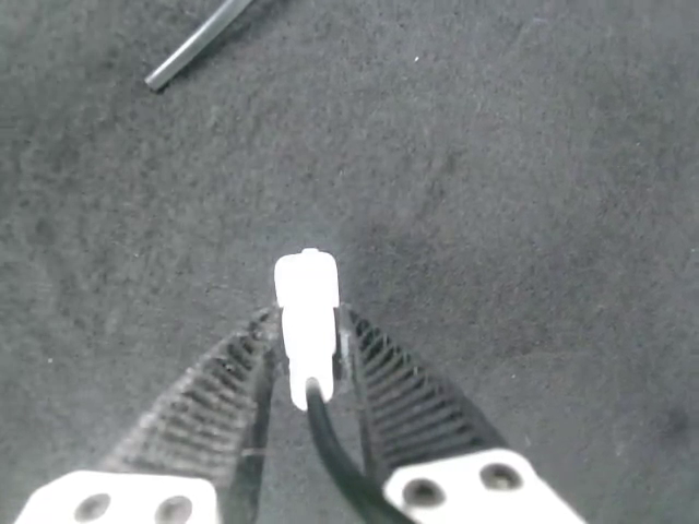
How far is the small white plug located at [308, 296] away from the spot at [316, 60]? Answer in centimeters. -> 6.8
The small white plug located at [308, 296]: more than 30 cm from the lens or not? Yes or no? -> No.
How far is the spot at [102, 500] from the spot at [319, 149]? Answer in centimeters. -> 10.3
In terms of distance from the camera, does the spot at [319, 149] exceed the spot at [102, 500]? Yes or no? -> Yes.
